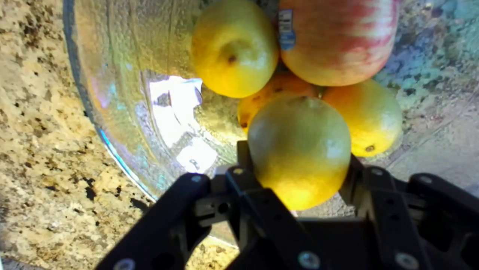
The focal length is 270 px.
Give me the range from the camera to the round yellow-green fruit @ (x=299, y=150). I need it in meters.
I'd say 0.126m.

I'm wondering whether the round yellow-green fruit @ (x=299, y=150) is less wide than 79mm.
Yes.

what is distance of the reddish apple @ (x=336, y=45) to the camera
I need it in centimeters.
Roughly 15.2cm.

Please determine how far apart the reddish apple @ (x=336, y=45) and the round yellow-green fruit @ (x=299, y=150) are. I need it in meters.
Best guess: 0.067m.

